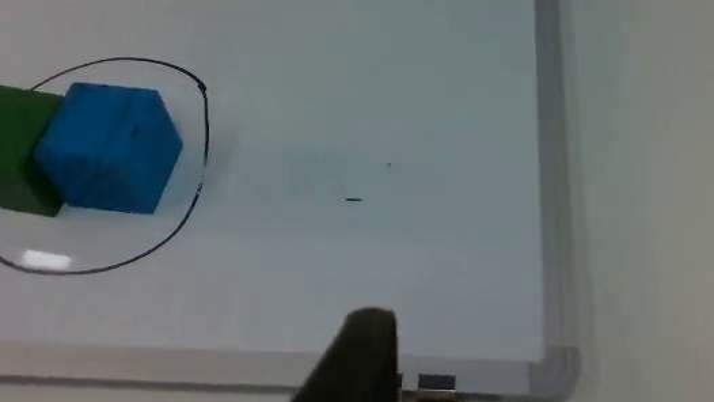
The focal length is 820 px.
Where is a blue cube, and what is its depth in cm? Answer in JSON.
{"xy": [110, 147], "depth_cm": 43.0}
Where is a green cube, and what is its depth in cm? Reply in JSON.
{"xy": [25, 109], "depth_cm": 44.9}
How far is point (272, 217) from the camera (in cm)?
46.1
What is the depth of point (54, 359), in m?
0.41
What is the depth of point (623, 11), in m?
0.56
